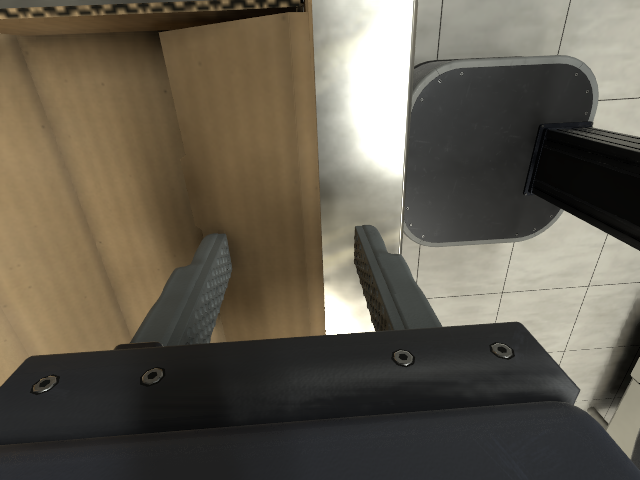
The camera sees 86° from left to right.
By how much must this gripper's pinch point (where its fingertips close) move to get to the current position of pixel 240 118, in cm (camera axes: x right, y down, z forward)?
(-1.8, -5.1, -3.2)

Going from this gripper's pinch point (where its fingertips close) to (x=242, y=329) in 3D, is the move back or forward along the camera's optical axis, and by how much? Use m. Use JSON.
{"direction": "forward", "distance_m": 0.020}

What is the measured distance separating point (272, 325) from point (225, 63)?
122mm

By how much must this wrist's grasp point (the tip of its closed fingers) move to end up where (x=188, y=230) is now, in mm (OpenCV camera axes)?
(-65, -9, 39)

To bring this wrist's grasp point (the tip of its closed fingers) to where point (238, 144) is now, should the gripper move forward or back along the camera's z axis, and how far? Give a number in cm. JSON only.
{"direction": "back", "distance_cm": 2.7}

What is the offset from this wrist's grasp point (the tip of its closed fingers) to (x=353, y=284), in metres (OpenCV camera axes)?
(0.036, 0.026, 0.066)

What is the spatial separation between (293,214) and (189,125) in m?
0.055

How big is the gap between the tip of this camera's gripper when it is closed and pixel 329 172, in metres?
0.055

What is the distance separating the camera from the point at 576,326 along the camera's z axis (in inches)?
58.34

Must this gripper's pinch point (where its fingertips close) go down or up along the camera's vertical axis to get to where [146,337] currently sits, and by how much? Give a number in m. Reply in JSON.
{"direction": "down", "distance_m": 0.024}

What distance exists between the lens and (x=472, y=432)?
5.4 cm

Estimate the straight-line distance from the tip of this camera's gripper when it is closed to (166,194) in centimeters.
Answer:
8.4

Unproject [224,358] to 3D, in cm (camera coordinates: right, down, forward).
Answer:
(-2.0, 2.5, 7.1)

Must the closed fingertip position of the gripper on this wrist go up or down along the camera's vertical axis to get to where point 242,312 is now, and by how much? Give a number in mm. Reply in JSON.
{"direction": "down", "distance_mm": 34}

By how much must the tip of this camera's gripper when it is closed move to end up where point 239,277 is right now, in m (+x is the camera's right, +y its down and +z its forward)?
(-0.026, 0.015, 0.004)

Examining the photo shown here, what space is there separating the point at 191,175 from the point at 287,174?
0.143ft

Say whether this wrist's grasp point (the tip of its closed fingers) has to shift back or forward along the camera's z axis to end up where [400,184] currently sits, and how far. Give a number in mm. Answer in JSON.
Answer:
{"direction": "forward", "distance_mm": 36}

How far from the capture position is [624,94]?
41.46 inches

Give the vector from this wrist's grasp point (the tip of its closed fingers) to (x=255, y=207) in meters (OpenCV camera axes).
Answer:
(-0.015, -0.018, -0.015)

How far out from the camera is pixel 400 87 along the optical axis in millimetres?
176
